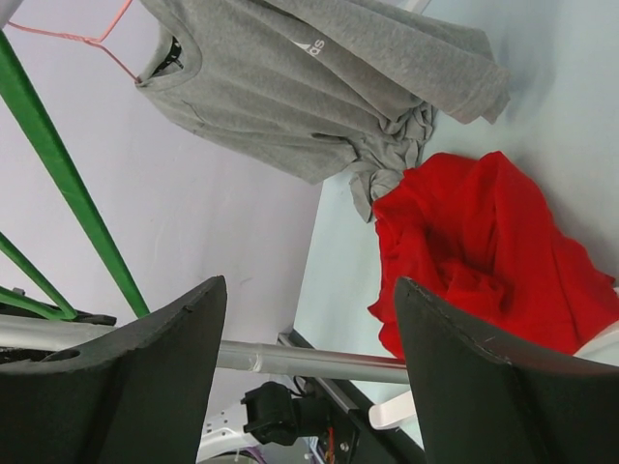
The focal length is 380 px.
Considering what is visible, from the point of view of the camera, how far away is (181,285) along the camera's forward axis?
2.758ft

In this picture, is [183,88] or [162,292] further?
[162,292]

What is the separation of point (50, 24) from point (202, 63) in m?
0.46

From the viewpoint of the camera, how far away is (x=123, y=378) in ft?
0.23

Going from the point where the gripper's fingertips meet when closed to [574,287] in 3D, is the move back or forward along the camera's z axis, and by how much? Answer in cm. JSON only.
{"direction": "forward", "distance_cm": 14.5}

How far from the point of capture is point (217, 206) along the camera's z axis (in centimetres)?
85.3

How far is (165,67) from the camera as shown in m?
0.51

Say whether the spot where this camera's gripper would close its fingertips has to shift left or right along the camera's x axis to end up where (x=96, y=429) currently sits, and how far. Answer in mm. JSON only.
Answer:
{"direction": "left", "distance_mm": 35}

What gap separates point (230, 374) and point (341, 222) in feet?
1.54

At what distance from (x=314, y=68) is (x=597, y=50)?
0.930 feet

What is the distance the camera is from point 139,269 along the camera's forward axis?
0.80m

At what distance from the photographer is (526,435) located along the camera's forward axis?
2.41 inches

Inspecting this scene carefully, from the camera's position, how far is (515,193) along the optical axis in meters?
0.36

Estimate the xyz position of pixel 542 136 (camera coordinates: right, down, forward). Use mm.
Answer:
(245, -105, 401)

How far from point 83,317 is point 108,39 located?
619 millimetres

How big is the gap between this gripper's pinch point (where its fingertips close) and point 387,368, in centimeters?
23.5

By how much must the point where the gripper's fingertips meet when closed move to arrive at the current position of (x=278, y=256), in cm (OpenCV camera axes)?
(-8.6, 3.7, 77.8)

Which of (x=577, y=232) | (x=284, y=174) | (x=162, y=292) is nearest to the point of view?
(x=577, y=232)

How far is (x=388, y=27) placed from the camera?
33.8 centimetres

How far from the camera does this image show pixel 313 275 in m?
0.84

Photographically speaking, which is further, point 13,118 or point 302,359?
point 13,118

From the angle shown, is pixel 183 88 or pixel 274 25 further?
pixel 183 88

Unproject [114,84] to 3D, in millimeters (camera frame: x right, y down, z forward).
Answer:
(-394, -297, 741)

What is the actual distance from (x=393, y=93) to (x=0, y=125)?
70.0cm

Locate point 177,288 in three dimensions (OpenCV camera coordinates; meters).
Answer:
(-0.303, 0.120, 0.838)

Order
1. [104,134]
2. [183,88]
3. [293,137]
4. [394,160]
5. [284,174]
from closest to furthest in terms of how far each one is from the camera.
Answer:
[183,88] < [394,160] < [293,137] < [104,134] < [284,174]

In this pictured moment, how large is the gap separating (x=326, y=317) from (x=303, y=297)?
0.13m
